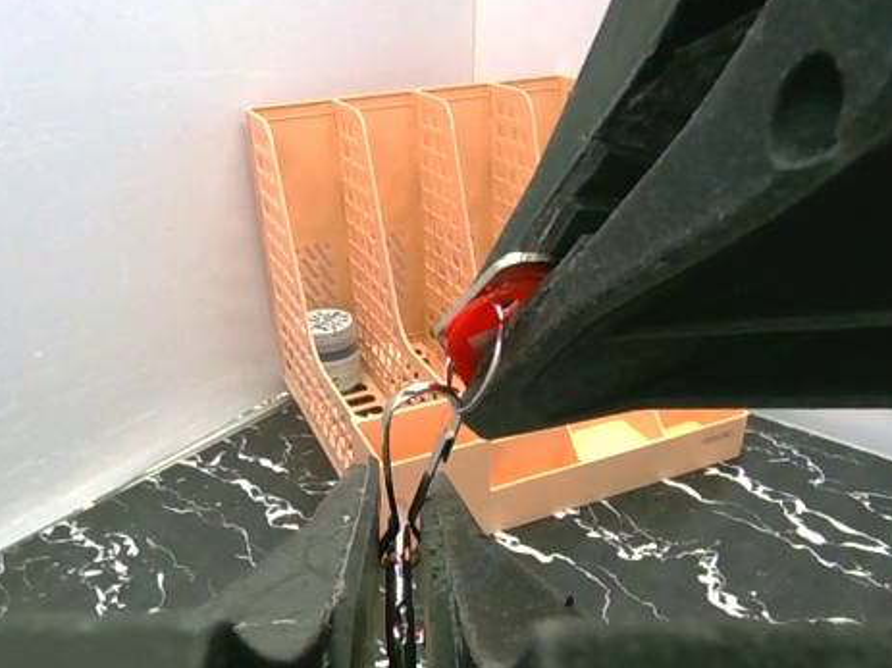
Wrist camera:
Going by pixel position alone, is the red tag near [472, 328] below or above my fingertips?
Above.

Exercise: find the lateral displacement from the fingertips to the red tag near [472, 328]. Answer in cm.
Right by 1.1 cm.

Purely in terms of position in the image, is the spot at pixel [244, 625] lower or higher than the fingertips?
Lower.

